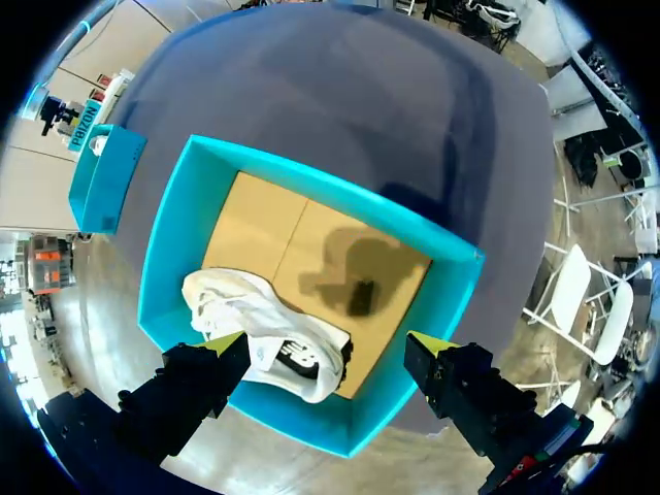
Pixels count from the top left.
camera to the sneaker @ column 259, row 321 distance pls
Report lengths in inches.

Roughly 9.9 in.

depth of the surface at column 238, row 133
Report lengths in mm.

That's 356 mm.

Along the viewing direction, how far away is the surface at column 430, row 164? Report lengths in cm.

About 30.9 cm from the camera.

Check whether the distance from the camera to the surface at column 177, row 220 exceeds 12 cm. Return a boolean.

True

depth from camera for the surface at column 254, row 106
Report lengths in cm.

Looks like 35.2 cm.

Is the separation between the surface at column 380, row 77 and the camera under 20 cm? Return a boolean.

False

